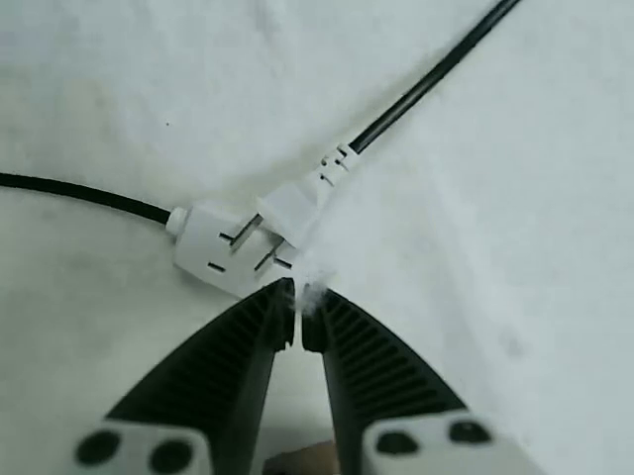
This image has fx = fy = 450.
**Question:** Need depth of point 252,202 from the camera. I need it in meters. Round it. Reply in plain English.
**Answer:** Point 252,202 has a depth from the camera of 0.18m.

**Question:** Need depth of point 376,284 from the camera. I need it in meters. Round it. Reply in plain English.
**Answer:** Point 376,284 has a depth from the camera of 0.18m.

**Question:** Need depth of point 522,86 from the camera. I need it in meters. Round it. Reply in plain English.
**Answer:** Point 522,86 has a depth from the camera of 0.16m.

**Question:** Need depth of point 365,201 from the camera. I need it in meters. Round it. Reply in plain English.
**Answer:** Point 365,201 has a depth from the camera of 0.17m.

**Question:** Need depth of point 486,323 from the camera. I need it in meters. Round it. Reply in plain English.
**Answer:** Point 486,323 has a depth from the camera of 0.18m.

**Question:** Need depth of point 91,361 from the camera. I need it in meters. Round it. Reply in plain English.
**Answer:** Point 91,361 has a depth from the camera of 0.19m.

